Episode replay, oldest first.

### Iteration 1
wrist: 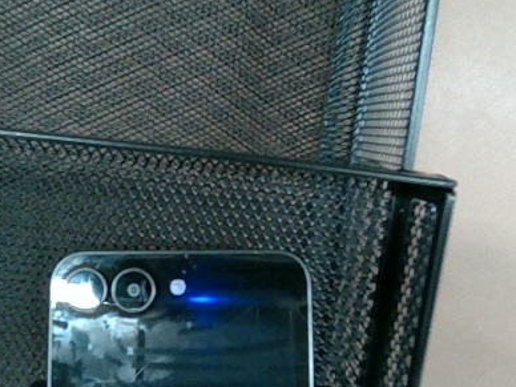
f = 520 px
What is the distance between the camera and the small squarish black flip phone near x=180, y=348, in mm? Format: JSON {"estimate_mm": 140}
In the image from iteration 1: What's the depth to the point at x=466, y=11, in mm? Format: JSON {"estimate_mm": 285}

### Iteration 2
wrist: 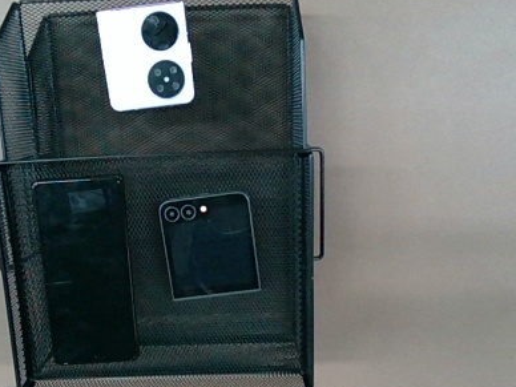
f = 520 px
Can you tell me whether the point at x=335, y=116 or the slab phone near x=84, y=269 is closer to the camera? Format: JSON {"estimate": "slab phone near x=84, y=269"}
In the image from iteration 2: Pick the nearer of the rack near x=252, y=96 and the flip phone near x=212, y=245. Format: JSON {"estimate": "flip phone"}
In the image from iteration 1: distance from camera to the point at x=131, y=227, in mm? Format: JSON {"estimate_mm": 279}
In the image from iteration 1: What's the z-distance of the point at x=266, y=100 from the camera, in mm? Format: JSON {"estimate_mm": 280}
